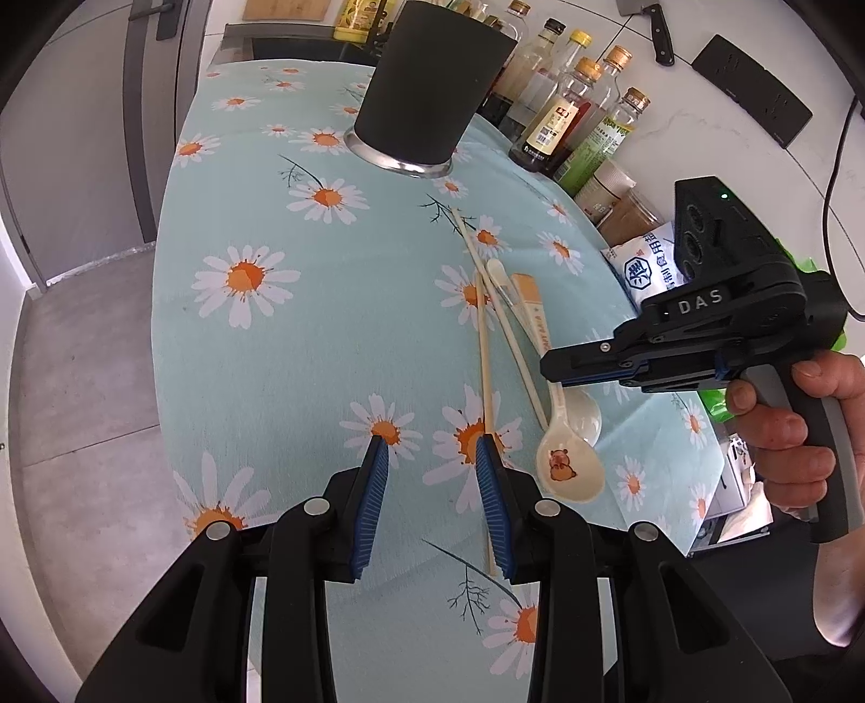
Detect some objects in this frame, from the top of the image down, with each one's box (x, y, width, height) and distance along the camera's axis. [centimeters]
glass sauce bottle: [508, 57, 93, 115]; 34.6 cm
spice jar: [598, 189, 64, 58]; 33.1 cm
white spoon: [486, 258, 116, 189]; 19.7 cm
wooden chopstick: [475, 271, 20, 163]; 19.1 cm
white spoon: [512, 274, 94, 228]; 16.3 cm

